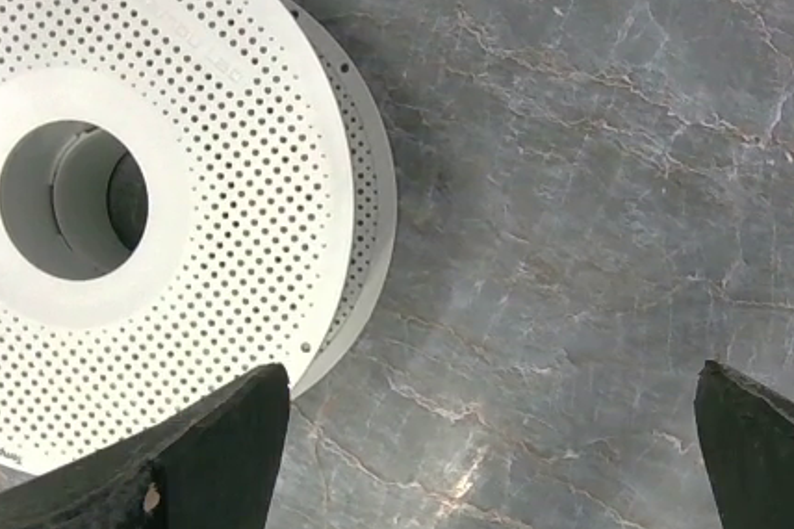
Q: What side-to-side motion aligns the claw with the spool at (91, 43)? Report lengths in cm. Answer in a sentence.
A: The off-center distance of the spool at (91, 43) from the gripper centerline is 13.1 centimeters to the left.
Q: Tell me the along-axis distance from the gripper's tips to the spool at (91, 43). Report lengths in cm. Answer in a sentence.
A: The axial distance from the jaws to the spool at (91, 43) is 13.7 centimeters.
